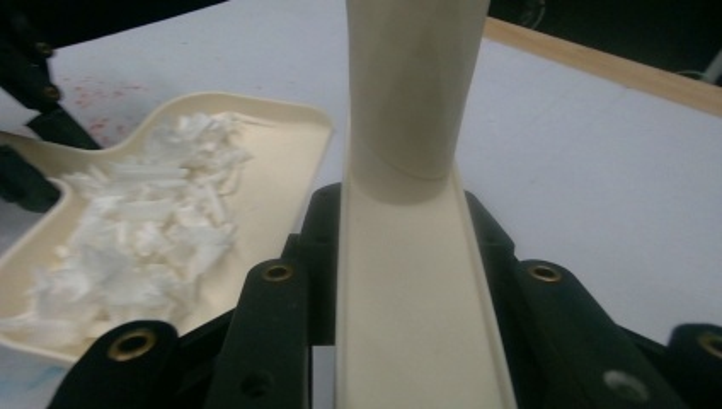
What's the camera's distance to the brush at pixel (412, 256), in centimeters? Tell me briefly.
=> Looks like 8 centimeters.
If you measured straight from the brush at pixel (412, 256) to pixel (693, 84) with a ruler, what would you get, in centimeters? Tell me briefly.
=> ~39 centimeters
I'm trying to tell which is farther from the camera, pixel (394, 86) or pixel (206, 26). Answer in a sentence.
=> That would be pixel (206, 26).
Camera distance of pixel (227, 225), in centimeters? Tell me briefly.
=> Depth: 19 centimeters.
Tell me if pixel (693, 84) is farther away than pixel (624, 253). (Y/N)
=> Y
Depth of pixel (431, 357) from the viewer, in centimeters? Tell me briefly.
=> Roughly 6 centimeters.
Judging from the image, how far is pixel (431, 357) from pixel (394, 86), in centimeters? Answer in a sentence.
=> It comes to 5 centimeters.
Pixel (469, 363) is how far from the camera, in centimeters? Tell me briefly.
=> 6 centimeters, roughly.
